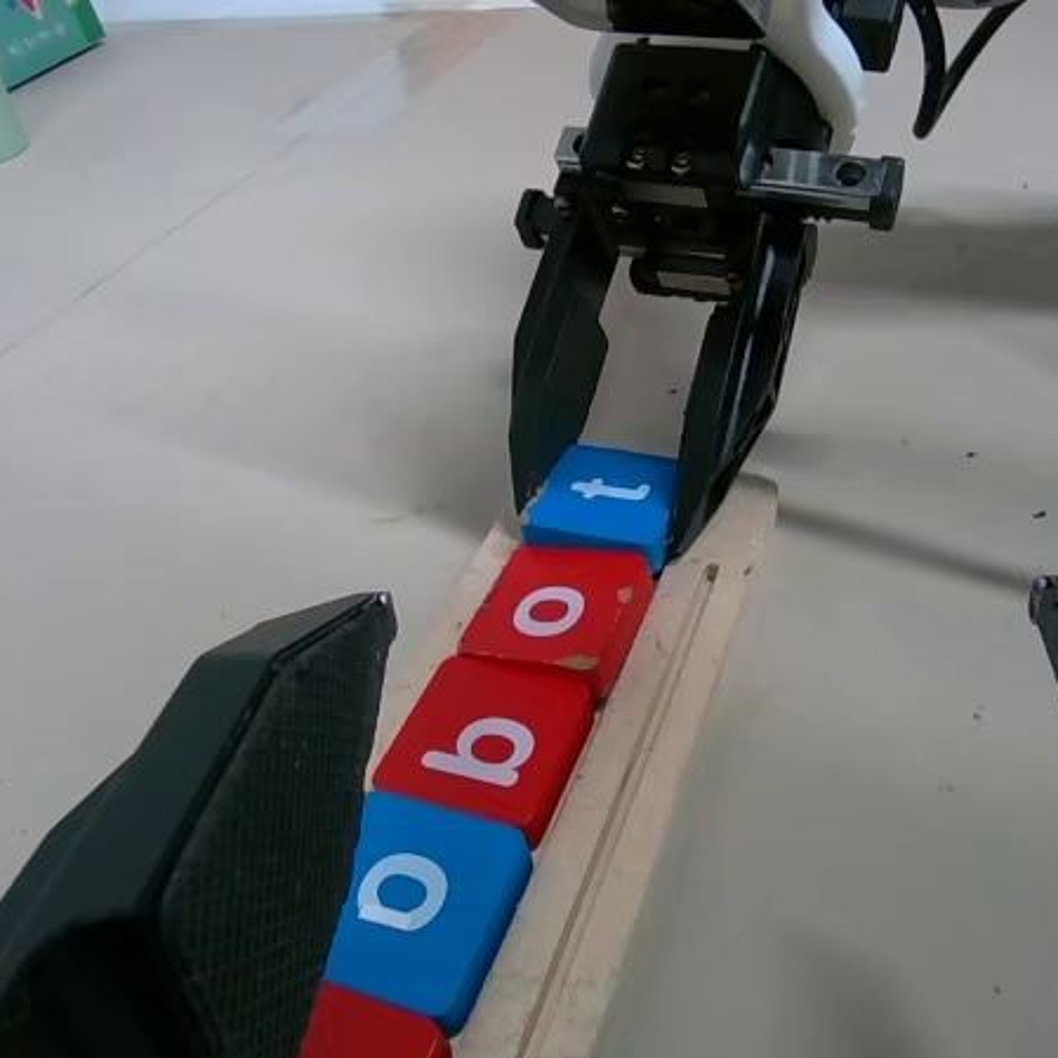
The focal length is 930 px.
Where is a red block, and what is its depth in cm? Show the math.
Position in the image: (488, 741)
Edge pixels: (413, 710), (570, 768)
Apparent size = sqrt((570 - 413)**2 + (768 - 710)**2) = 167 px
True size ~ 3.2 cm
Depth = focal length * true size / apparent size = 930 * 3.2 / 167 = 17.8 cm
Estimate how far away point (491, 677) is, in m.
0.178
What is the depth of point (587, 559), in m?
0.197
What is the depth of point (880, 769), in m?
0.169
